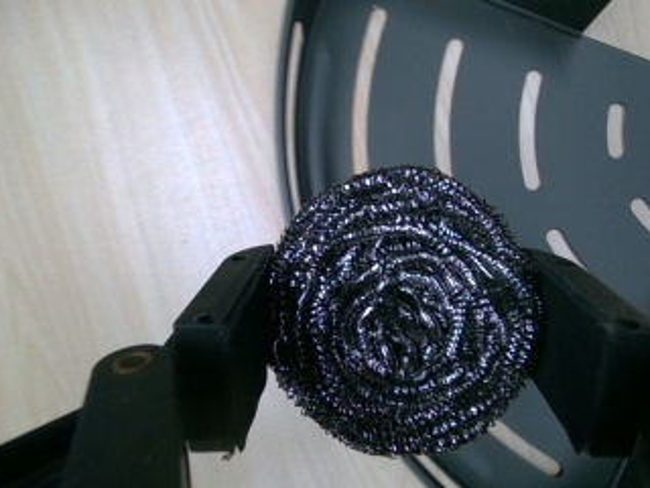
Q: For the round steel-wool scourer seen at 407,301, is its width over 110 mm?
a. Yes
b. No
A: b.
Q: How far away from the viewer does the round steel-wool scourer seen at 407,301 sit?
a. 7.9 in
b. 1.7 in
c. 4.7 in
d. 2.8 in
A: d.
